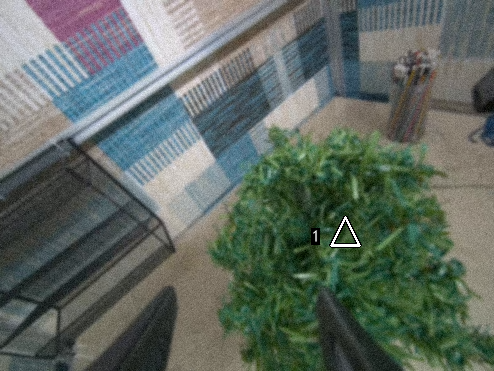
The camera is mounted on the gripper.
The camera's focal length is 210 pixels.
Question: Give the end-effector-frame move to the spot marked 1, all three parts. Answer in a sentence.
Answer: It's 6.0 centimeters right, 0.5 centimeters up and 3.7 centimeters forward.

